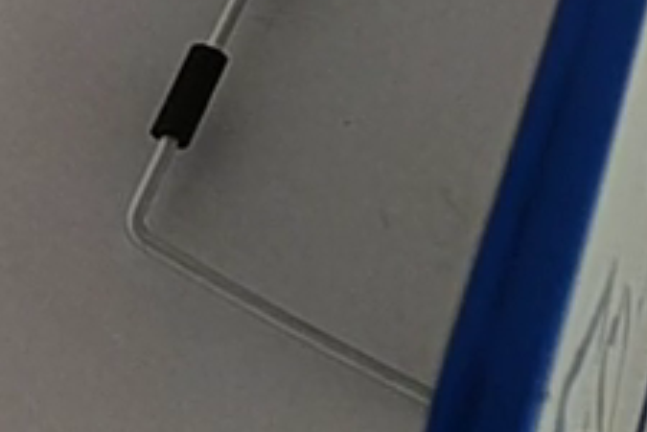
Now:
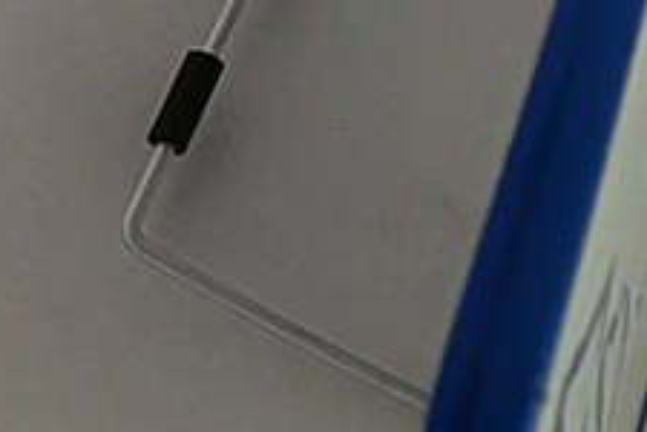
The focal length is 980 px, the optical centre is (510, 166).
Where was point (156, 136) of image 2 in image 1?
[160, 130]
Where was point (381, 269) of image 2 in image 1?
[383, 263]
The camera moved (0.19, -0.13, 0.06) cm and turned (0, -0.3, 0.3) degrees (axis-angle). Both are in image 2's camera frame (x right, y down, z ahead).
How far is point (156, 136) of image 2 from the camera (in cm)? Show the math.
Match in image 1: (160, 130)
Lens distortion: too large to triangulate
Depth ≈ 24.3 cm
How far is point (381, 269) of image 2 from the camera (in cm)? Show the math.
Match in image 1: (383, 263)
Lens distortion: small
With the camera's turn undone = (383, 263) rotated by (0, 0.3, -0.3) degrees = (389, 264)
Shift in x = 389 − 381 = 8 px, too small to triangulate
Depth ≈ 26.4 cm
